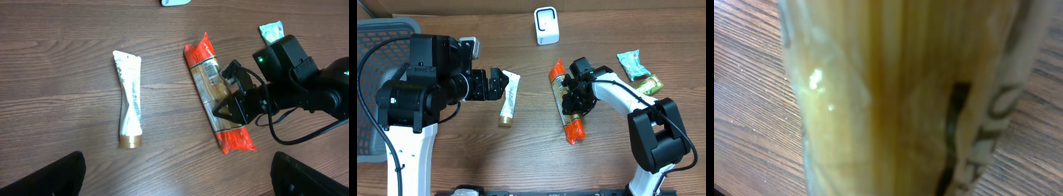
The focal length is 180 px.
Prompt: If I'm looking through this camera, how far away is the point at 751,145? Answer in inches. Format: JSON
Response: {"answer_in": 7.5}

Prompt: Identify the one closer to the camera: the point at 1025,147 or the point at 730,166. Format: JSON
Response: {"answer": "point at 1025,147"}

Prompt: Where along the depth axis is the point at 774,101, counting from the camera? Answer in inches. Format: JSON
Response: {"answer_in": 5.7}

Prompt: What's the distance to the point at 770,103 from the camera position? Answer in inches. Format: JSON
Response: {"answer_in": 5.8}

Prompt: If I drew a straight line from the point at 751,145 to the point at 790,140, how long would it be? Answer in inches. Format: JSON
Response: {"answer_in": 2.7}

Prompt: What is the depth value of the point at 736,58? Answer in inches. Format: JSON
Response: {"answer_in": 5.5}

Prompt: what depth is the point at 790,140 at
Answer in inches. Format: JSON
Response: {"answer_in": 6.3}

